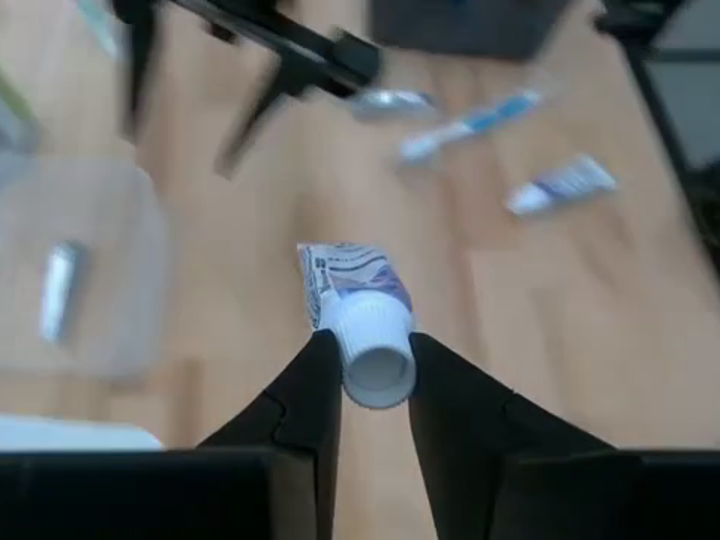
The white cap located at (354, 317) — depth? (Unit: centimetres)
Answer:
10.2 cm
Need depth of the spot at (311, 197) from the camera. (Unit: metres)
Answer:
0.407 m
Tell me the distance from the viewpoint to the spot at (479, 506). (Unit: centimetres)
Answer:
6.6 cm
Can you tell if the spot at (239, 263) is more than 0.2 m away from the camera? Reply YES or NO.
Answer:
YES
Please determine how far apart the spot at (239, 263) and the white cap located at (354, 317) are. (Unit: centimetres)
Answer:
29.1 cm
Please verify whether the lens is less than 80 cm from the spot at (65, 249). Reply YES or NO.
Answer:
YES
